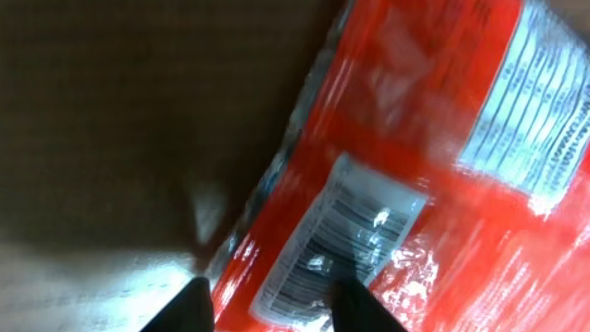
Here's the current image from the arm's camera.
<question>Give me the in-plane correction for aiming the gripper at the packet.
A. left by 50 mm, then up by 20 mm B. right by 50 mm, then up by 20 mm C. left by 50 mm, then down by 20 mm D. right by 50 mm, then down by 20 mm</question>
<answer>B</answer>
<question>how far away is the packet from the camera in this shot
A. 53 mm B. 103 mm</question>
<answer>B</answer>
